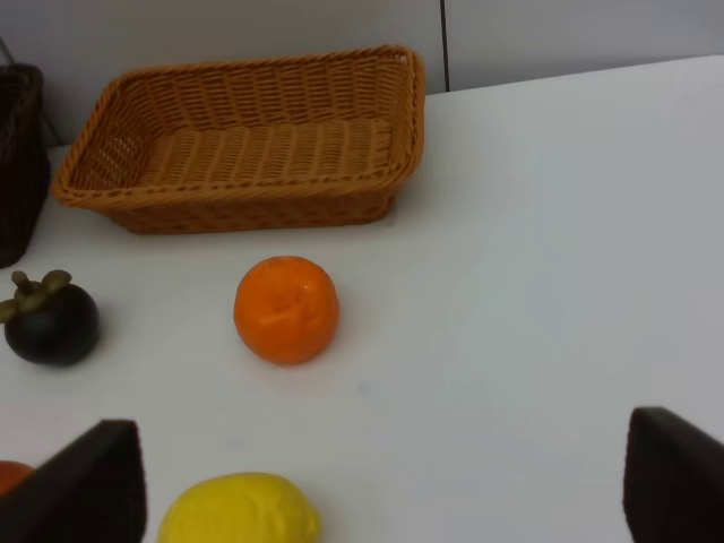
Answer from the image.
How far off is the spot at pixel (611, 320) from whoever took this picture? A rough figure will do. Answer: 467 mm
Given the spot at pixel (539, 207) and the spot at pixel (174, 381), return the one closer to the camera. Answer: The spot at pixel (174, 381)
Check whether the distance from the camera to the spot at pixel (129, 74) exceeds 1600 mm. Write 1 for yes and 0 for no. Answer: 0
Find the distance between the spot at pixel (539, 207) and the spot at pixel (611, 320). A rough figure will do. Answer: 121 mm
